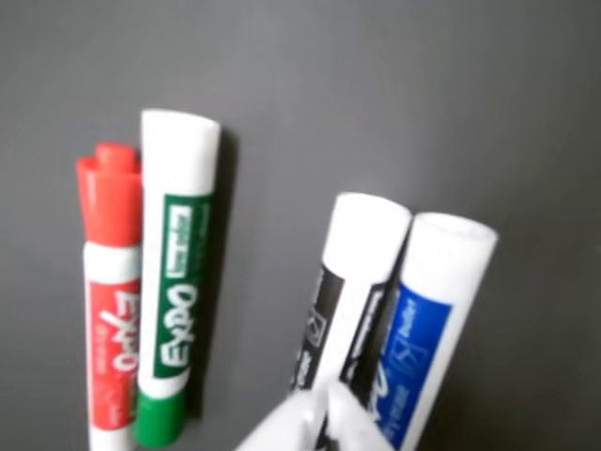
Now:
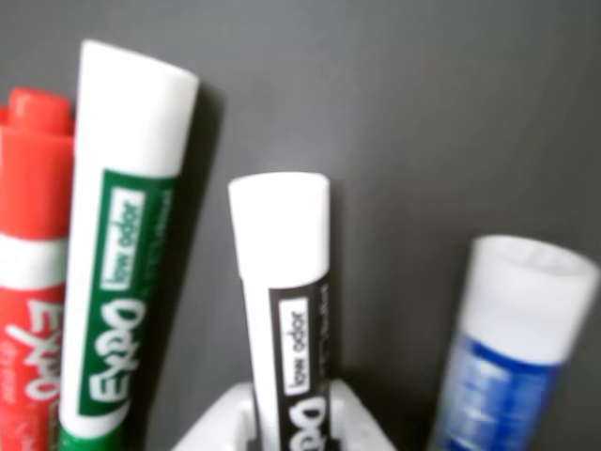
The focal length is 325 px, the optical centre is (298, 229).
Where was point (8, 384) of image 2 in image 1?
[101, 358]
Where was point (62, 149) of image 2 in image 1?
[134, 183]
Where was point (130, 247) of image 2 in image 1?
[184, 246]
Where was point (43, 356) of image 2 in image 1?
[126, 335]
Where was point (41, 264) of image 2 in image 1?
[124, 264]
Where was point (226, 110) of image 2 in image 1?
[242, 143]
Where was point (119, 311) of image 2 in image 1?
[179, 293]
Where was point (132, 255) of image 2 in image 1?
[186, 251]
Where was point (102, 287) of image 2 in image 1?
[167, 275]
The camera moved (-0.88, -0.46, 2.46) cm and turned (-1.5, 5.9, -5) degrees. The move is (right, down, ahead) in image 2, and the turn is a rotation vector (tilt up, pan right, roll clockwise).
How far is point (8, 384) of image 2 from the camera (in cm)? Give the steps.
Match in image 1: (101, 358)
Lens distortion: small
Without the rotation = (101, 358) rotated by (1.5, -5.9, 5) degrees = (43, 337)
Disparity in y = 337 - 384 = -47 px
Pixels from centre = 337 - 229 = 108 px
Depth = (focal length × move down - pixels from centre × move ahead) / disparity = (325 × (-0.46) - 108 × 2.46) / (-47) = (-149.5 - 265.68) / (-47) = -415.18 / (-47) = 8.8 cm
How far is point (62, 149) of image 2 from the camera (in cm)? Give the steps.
Match in image 1: (134, 183)
Lens distortion: small
Without the rotation = (134, 183) rotated by (1.5, -5.9, 5) degrees = (94, 155)
Disparity in x = 94 - 62 = 32 px
Pixels from centre = 94 - 298 = -204 px
Depth = (focal length × move right - pixels from centre × move ahead) / disparity = (325 × (-0.88) - (-204) × 2.46) / 32 = (-286 - (-501.84)) / 32 = 215.84 / 32 = 6.7 cm
